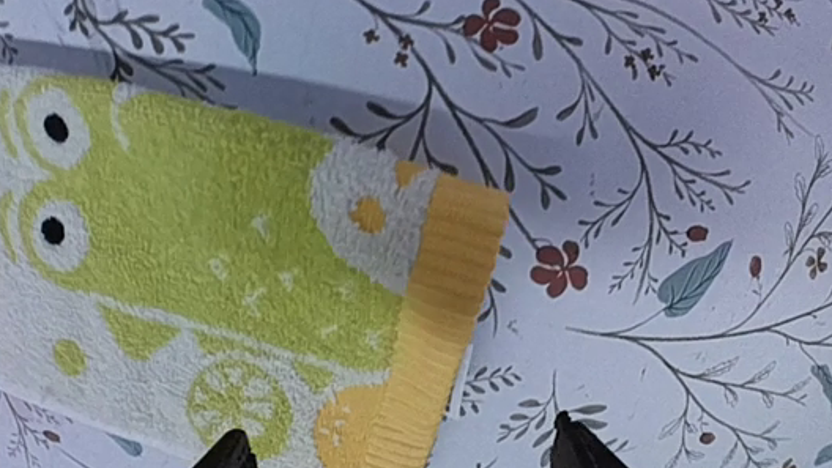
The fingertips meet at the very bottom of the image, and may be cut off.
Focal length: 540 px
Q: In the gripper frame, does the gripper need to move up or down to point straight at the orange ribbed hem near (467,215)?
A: Up
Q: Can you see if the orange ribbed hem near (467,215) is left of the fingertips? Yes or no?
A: No
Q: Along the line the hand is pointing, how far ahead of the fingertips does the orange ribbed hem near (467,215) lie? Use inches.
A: About 2 inches
